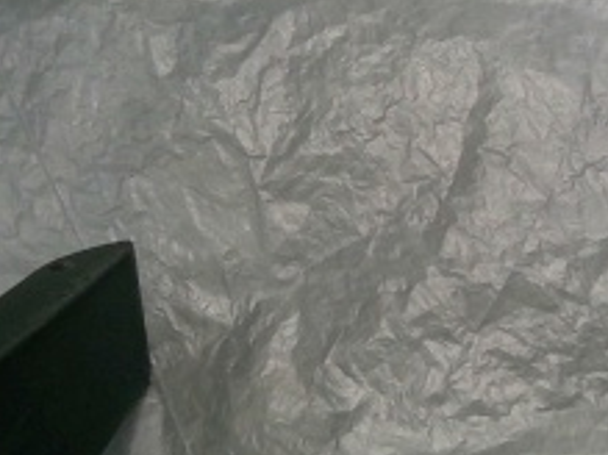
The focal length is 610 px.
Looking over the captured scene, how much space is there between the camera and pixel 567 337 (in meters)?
0.095

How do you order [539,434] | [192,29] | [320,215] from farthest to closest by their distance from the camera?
[192,29]
[320,215]
[539,434]

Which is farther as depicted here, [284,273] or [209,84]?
[209,84]

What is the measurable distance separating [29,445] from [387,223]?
6.5 cm

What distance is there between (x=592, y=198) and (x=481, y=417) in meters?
0.045

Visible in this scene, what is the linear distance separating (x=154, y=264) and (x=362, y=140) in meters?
0.045

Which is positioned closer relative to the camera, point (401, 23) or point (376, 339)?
point (376, 339)

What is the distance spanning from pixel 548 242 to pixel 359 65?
0.174 ft

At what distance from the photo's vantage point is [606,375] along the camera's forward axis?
0.092 metres

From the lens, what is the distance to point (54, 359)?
68 mm

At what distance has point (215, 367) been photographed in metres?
0.101

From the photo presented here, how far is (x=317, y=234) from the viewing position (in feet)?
0.358

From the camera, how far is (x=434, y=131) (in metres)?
0.116

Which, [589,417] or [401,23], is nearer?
[589,417]

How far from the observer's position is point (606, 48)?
0.119 metres

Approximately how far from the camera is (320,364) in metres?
0.099

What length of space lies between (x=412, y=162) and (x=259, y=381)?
0.159 feet

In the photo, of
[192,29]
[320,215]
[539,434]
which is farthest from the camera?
[192,29]

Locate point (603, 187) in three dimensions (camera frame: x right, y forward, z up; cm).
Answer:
(5.6, 10.6, 0.8)

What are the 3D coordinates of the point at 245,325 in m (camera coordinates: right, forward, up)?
(-0.009, 0.103, -0.017)

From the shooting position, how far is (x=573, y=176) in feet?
0.353

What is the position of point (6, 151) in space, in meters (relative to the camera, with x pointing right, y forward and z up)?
(-0.057, 0.125, 0.015)
